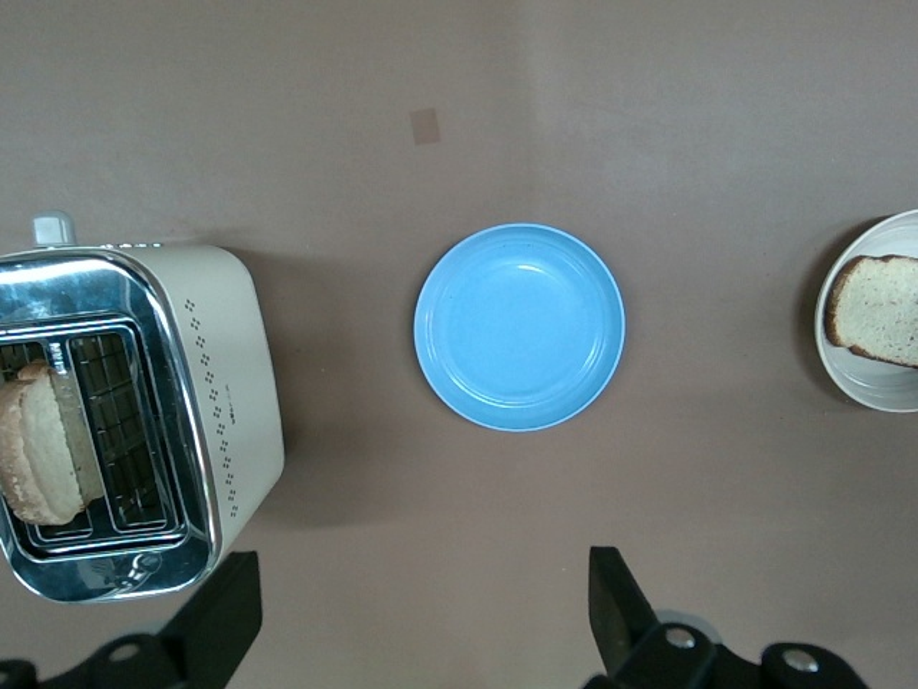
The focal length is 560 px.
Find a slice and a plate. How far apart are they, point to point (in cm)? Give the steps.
Slice: pixel (871, 309), depth ≈ 53.2 cm
Plate: pixel (521, 309), depth ≈ 53.5 cm
Offset in the image plane ≈ 33.9 cm
Depth offset = 53.5 - 53.2 = 0.3 cm
Straight-line distance = √(offset in the image plane² + depth offset²) = √(33.9² + 0.3²) = 33.9 cm
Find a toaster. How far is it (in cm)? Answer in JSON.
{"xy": [151, 326], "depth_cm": 35.6}
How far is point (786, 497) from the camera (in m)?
0.589
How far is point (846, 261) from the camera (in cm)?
53.0
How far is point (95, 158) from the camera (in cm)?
50.5
